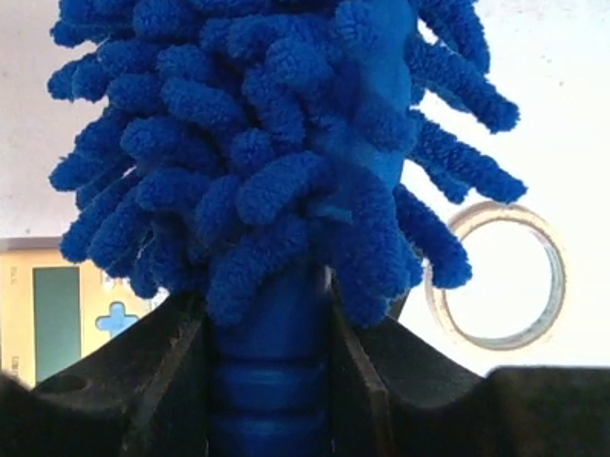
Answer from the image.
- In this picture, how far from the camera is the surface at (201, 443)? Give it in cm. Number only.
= 10.6
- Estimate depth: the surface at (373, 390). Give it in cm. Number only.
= 7.3
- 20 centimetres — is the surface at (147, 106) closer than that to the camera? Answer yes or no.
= yes
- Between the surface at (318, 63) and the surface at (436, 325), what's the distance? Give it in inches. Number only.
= 11.5
